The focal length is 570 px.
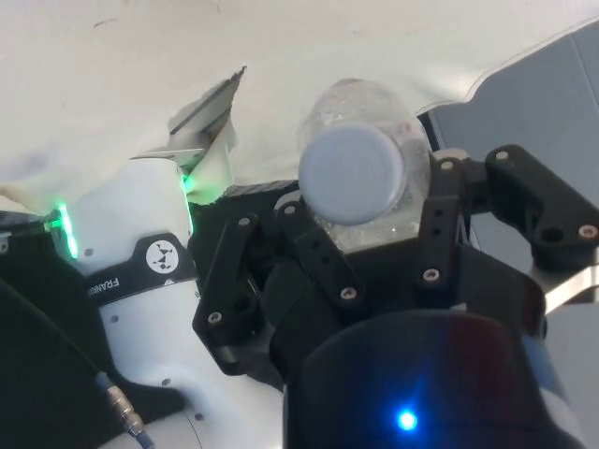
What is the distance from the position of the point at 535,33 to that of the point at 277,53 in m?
0.34

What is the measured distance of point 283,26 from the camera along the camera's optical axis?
0.45 metres

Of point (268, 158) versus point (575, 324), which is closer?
point (268, 158)

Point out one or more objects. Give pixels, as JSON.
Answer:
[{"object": "cap", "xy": [353, 174]}]

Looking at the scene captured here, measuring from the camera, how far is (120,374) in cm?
63.0

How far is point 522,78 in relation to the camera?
4.195ft

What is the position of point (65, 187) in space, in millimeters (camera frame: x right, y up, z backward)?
(-241, 48, -587)

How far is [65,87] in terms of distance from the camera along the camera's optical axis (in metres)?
0.45

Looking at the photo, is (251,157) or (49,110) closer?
(49,110)

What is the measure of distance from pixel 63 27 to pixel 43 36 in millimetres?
15

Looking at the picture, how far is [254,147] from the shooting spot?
30.09 inches

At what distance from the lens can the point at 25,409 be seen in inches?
31.60

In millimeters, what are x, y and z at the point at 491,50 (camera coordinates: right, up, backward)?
(226, 218, -680)

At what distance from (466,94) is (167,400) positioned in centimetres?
55.1

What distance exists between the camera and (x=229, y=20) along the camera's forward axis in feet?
1.37

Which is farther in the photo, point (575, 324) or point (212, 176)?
point (575, 324)

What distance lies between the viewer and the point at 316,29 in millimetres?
477

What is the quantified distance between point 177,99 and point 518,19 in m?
0.36
